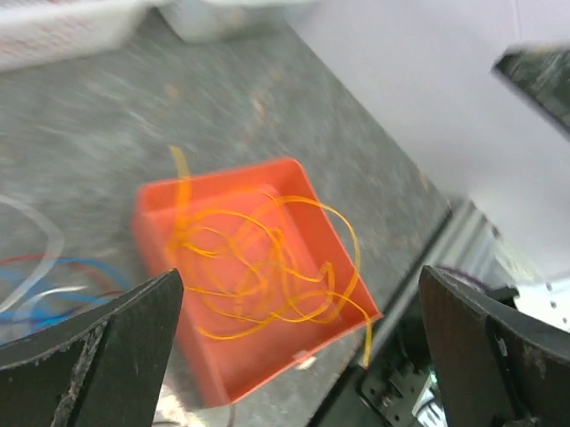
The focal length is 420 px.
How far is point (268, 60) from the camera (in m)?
0.611
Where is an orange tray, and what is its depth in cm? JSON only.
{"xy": [229, 369], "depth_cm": 39.2}
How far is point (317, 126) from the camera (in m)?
0.605
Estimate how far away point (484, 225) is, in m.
0.707
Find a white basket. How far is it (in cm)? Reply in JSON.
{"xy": [200, 14], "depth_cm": 47.4}
